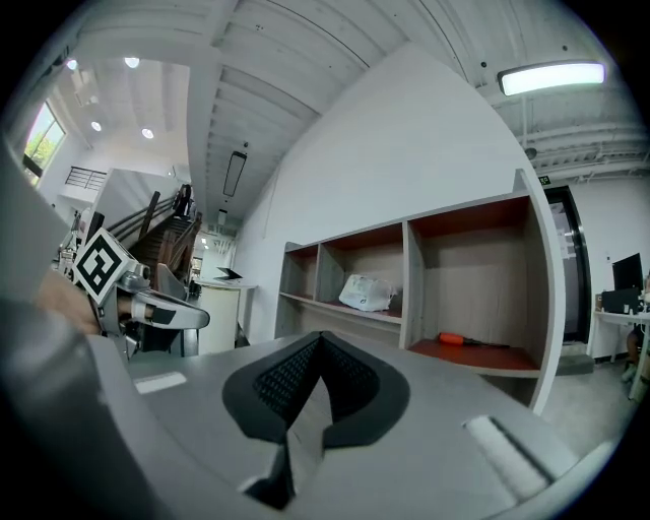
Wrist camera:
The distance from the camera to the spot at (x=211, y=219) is 426.1 centimetres.
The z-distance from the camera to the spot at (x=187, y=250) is 319.6 centimetres.
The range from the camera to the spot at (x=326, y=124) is 105.4 centimetres.
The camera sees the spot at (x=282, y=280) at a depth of 75.7 centimetres.
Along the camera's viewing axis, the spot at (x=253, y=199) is 311.5 centimetres out.
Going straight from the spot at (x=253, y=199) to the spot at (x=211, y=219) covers 238.3 centimetres.
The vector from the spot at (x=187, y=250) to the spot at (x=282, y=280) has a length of 415.9 centimetres.
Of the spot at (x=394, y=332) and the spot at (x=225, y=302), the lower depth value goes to the spot at (x=394, y=332).
